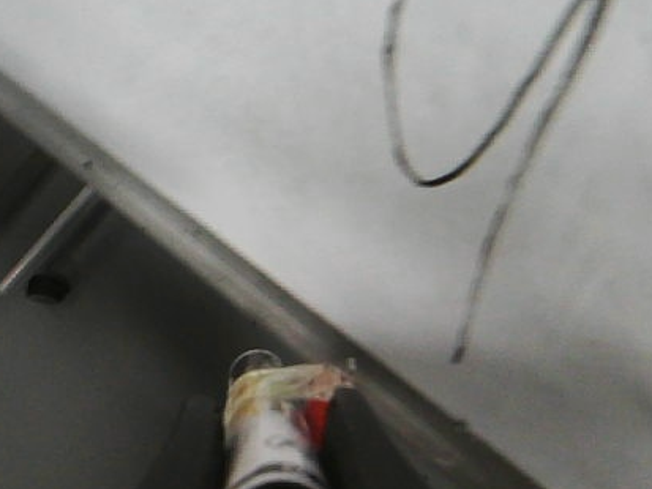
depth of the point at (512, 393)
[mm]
I'd estimate 225 mm.
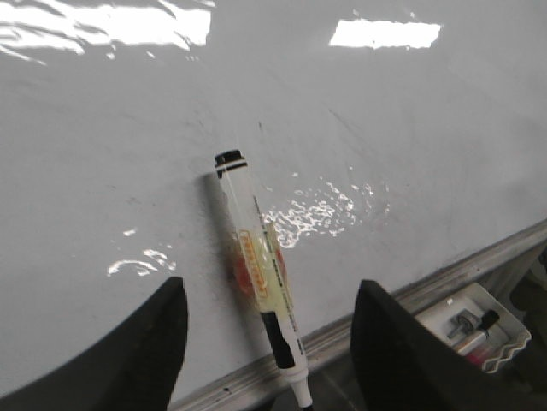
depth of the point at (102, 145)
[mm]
I'd estimate 181 mm.
